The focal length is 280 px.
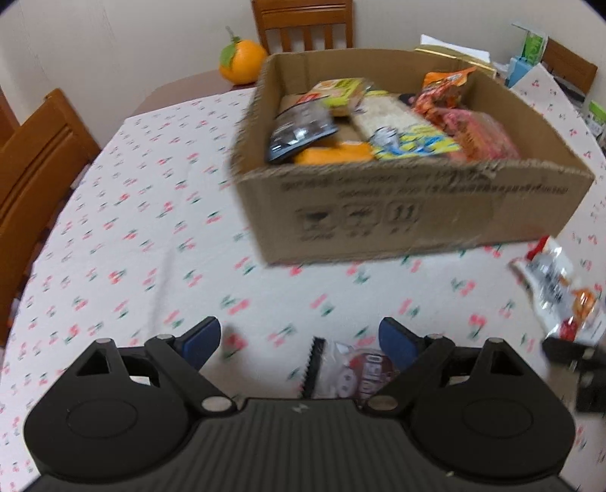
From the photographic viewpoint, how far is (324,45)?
2.981ft

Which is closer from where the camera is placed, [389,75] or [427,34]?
[389,75]

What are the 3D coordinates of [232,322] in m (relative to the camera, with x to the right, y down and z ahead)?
(-0.042, 0.042, 0.169)

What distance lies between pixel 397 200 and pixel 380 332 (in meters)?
0.069

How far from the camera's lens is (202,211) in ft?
0.747

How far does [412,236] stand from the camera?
0.533 feet

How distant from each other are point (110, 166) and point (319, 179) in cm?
33.0

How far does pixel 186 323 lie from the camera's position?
0.561ft

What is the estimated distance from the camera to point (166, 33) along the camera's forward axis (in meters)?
0.822

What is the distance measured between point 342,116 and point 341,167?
18.3 cm

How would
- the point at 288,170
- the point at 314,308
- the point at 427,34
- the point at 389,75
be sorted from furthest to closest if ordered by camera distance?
the point at 427,34
the point at 389,75
the point at 314,308
the point at 288,170

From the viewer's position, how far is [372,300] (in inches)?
6.58

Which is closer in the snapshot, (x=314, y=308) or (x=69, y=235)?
(x=314, y=308)

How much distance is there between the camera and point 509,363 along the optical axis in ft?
0.233

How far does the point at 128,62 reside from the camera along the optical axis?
0.894m

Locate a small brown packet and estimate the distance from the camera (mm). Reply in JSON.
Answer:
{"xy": [352, 371], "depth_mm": 140}

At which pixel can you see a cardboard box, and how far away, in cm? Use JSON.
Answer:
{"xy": [398, 211], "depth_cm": 14.4}

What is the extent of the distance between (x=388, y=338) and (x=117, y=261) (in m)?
0.219

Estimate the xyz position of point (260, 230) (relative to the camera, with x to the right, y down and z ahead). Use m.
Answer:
(-0.022, -0.013, 0.154)

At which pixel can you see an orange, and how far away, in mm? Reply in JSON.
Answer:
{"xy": [242, 63], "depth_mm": 355}
